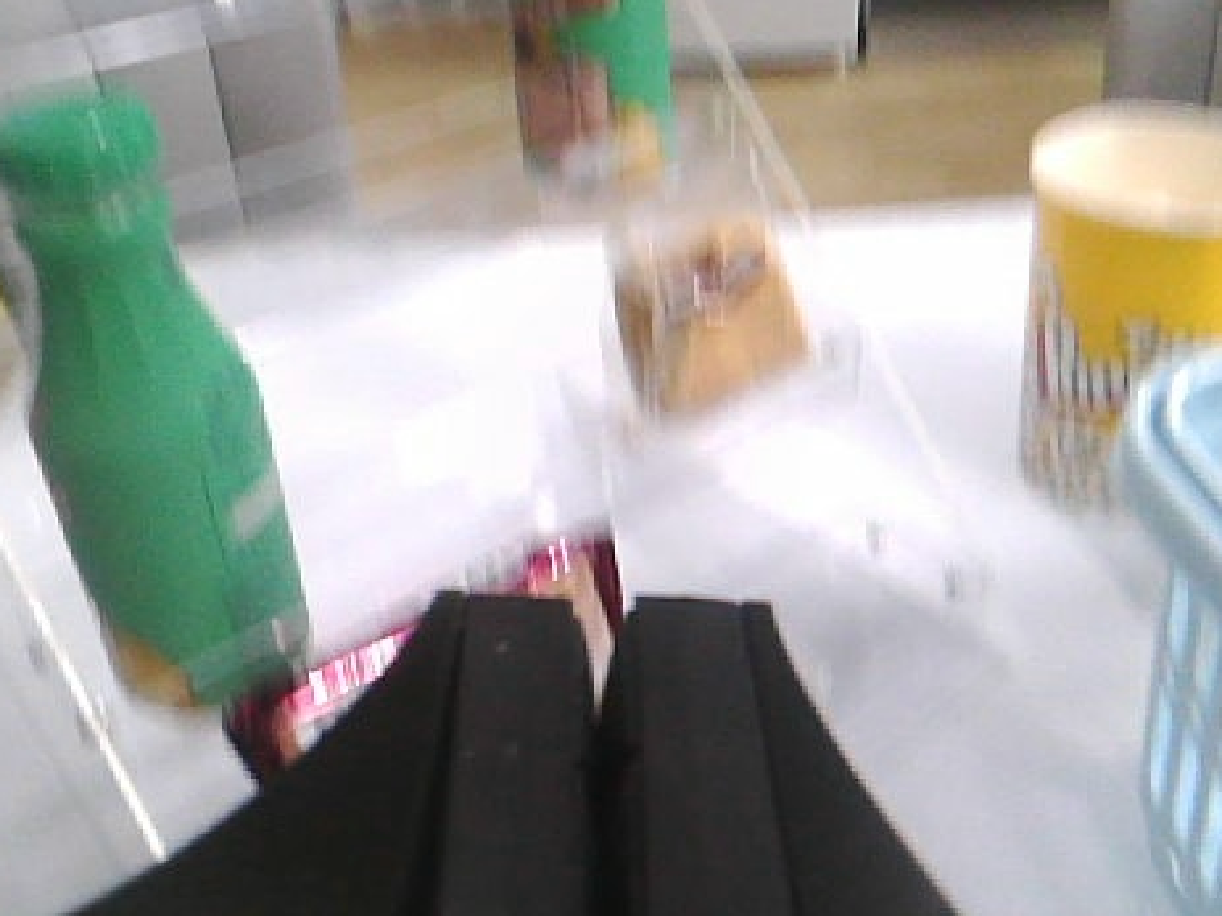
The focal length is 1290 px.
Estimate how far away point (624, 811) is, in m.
0.086
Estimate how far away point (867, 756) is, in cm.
52.9
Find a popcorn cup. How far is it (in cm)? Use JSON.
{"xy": [1173, 204], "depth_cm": 55.6}
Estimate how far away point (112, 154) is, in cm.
33.2
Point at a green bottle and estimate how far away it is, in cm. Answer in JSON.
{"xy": [154, 447], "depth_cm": 36.5}
